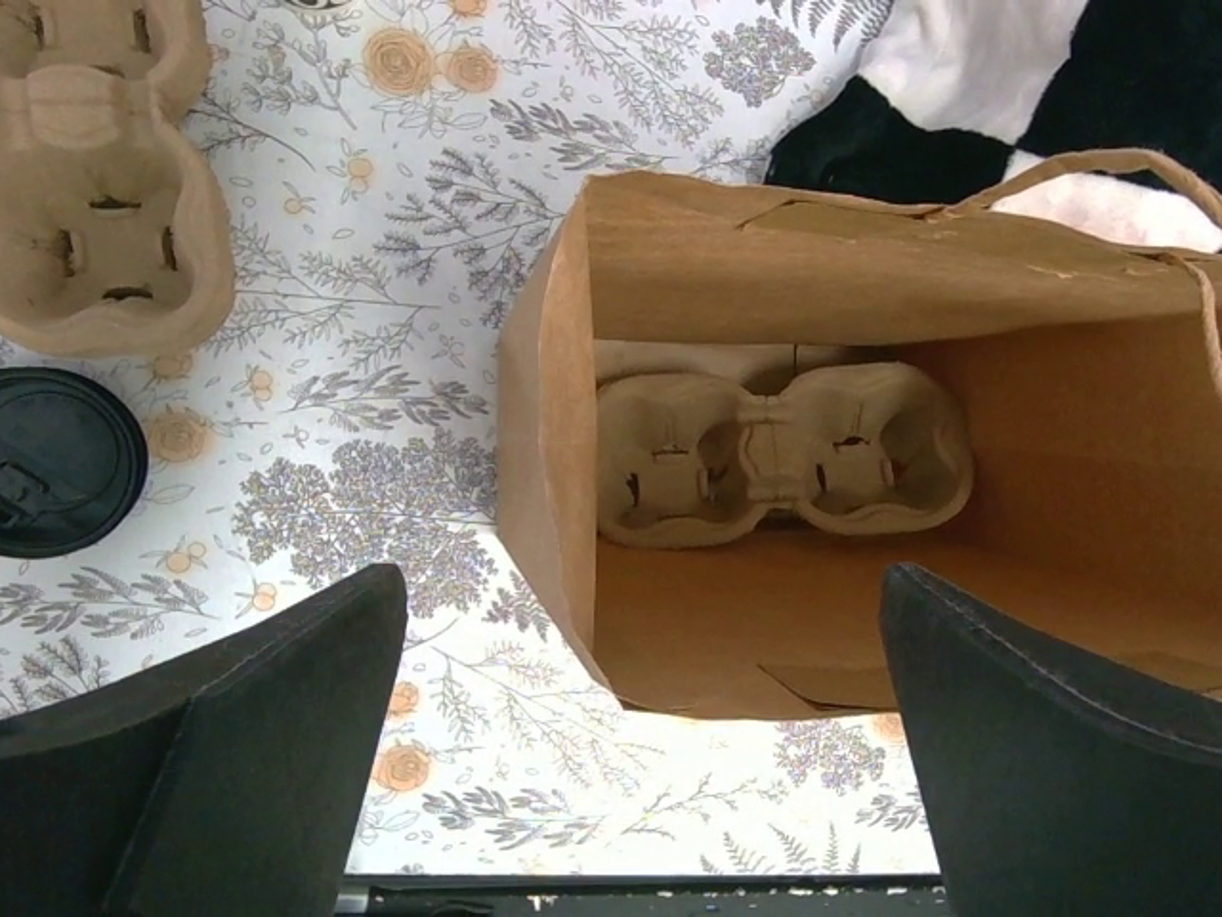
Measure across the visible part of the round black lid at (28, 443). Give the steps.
Physical span ≈ 9.1 cm
Edge pixels: (28, 369), (28, 556)
Span in the image = 556 − 369 = 187 px
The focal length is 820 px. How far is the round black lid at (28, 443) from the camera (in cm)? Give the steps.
Distance from the camera = focal length × physical span / span in the image = 820 × 9.1 / 187 = 39.9 cm
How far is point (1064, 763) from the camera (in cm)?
8.4
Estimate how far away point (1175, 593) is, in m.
0.33
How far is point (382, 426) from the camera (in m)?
0.46
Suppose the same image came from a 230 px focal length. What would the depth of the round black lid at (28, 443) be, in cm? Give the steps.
Distance from the camera = focal length × physical span / span in the image = 230 × 9.1 / 187 = 11.2 cm
